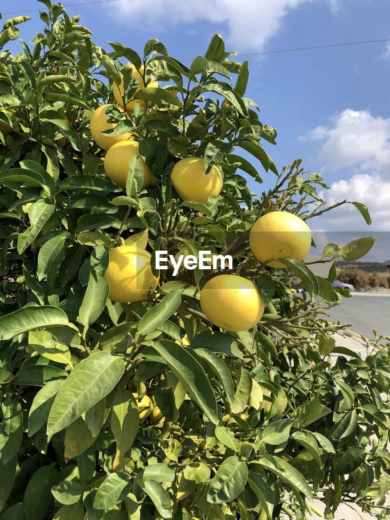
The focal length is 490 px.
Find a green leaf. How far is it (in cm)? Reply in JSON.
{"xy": [83, 389], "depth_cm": 64.4}
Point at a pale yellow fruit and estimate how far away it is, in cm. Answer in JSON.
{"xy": [231, 302], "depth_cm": 77.4}
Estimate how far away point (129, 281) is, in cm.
80.1
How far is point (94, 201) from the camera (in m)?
0.876
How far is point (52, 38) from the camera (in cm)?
109.0
